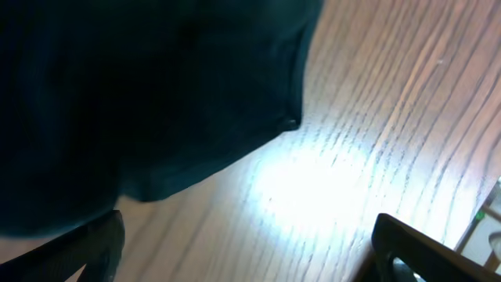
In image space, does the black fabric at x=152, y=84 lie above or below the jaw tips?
above
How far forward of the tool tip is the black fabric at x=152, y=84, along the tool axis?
5.1 cm
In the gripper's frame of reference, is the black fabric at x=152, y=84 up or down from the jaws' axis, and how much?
up: 4.4 cm
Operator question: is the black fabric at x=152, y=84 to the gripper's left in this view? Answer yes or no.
yes
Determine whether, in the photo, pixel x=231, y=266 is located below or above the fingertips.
below
